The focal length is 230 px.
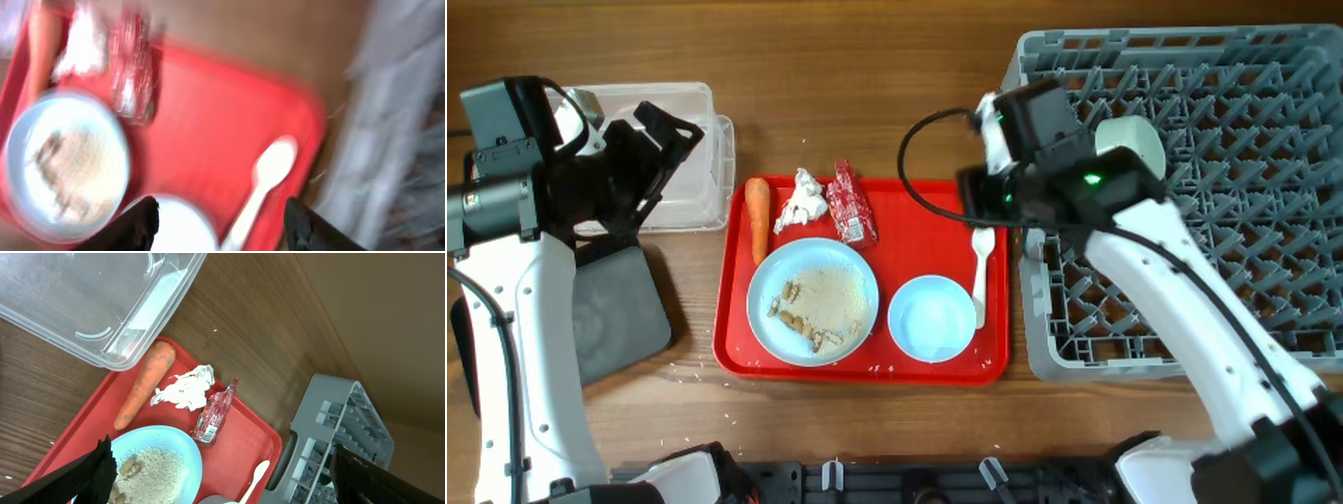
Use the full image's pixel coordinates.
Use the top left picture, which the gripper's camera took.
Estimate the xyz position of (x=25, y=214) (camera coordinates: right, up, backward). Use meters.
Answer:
(-0.262, -0.120, -0.301)

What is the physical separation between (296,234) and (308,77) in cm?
21.5

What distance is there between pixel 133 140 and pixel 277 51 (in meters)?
0.210

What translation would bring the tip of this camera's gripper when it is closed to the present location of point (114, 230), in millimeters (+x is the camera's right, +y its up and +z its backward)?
(-30, 5, 32)

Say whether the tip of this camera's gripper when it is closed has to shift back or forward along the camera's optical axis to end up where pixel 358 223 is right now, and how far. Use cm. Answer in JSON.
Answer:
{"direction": "forward", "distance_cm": 7.3}

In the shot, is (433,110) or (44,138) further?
(44,138)

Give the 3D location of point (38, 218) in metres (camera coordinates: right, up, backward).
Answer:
(-0.245, -0.126, -0.301)

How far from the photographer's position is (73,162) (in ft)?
0.963

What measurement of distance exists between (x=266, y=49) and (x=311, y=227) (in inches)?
9.25

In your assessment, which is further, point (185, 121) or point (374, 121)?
point (185, 121)

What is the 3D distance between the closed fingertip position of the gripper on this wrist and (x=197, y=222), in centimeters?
19.0

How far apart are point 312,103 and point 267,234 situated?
0.158m

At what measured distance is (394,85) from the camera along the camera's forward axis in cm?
17.8

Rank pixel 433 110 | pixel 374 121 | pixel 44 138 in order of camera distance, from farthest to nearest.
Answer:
pixel 44 138 > pixel 433 110 > pixel 374 121

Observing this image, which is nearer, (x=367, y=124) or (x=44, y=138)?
(x=367, y=124)

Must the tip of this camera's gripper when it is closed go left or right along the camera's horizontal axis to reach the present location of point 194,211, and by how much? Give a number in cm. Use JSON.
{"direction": "left", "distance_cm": 3.0}

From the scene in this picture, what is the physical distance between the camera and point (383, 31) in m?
0.211

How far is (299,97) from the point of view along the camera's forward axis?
25.1 cm

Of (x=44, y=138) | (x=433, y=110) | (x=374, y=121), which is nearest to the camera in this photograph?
(x=374, y=121)

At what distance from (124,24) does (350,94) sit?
0.882 ft

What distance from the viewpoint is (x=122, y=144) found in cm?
27.3

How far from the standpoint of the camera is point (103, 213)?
28.6 cm

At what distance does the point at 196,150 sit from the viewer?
0.277m

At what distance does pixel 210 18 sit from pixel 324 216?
25.4 centimetres

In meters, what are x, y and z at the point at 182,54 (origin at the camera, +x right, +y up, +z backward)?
(-0.047, 0.087, -0.280)

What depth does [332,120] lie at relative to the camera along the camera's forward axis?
0.255m

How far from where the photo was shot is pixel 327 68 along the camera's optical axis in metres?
0.257
